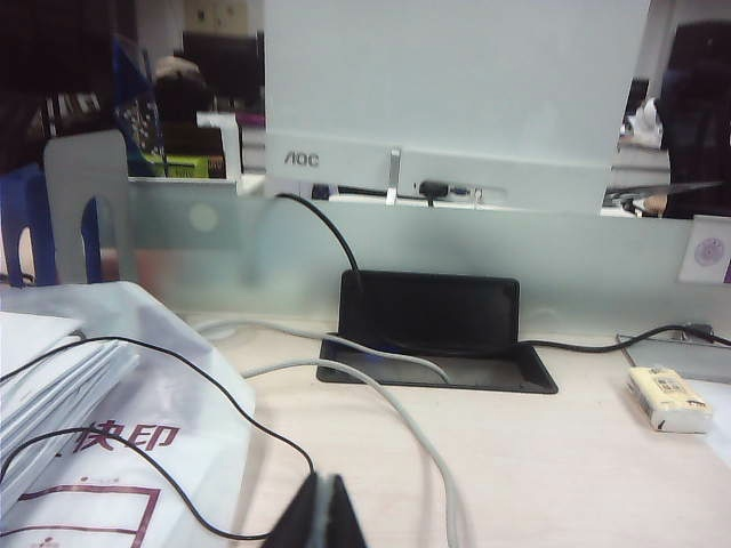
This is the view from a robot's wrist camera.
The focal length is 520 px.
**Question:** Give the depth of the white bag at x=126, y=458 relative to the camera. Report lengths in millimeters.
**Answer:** 386 mm

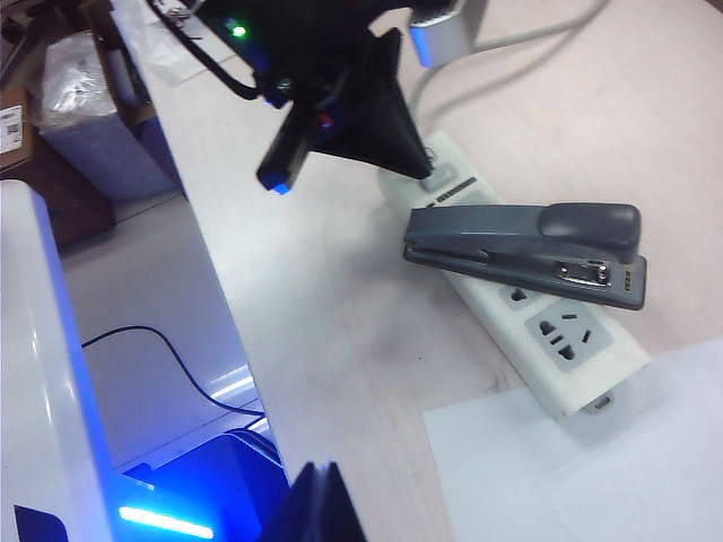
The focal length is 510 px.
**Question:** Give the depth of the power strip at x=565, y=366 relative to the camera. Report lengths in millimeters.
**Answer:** 275 mm

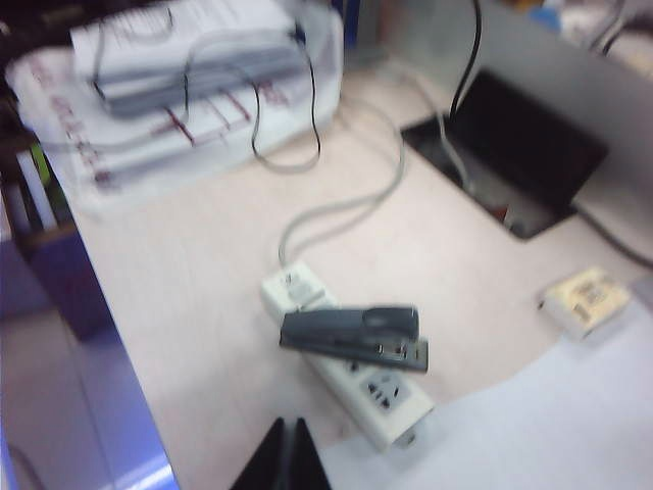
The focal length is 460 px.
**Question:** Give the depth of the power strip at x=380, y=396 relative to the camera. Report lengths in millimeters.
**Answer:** 397 mm

